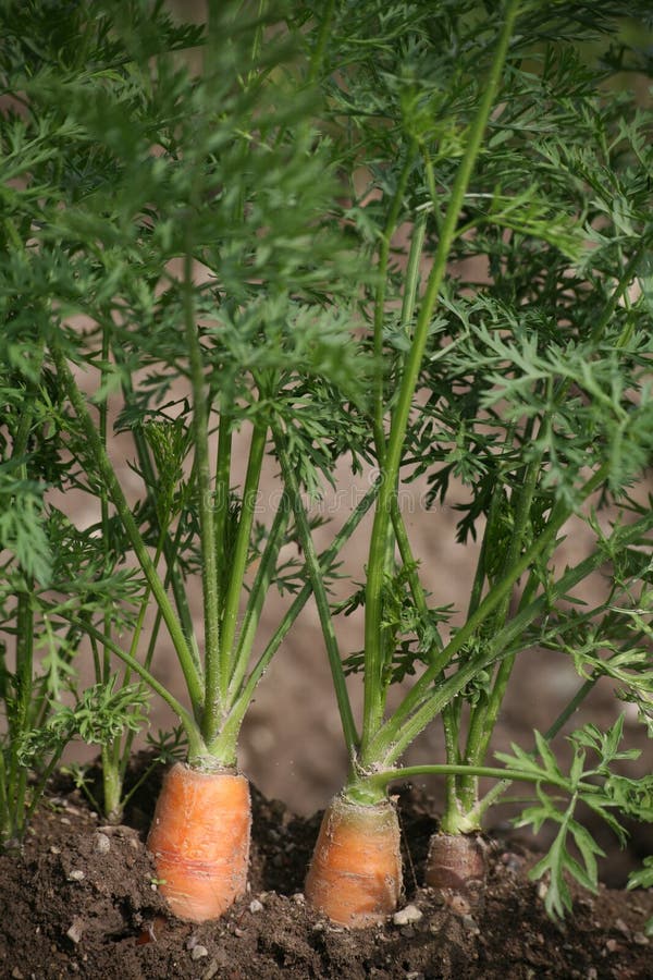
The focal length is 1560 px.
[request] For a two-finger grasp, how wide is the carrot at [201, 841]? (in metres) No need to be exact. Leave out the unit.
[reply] 0.04
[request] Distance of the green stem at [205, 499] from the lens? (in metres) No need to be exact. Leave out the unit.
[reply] 0.50
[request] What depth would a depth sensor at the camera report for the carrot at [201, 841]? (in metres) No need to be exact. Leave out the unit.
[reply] 0.56
